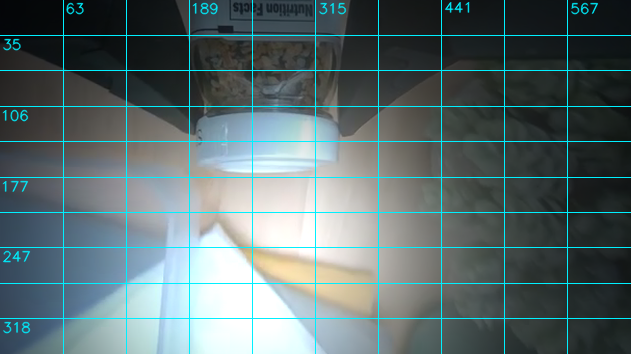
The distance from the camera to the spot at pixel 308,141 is 8.1cm.
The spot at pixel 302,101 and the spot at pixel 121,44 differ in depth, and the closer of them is the spot at pixel 121,44.
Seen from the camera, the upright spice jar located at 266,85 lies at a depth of 8.0cm.
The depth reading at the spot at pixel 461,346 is 16.0cm.
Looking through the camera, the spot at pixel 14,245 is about 17.3cm away.
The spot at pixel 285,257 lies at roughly 19.4cm from the camera.
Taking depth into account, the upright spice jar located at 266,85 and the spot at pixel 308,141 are 1.7cm apart.
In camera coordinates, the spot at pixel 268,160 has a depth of 8.0cm.
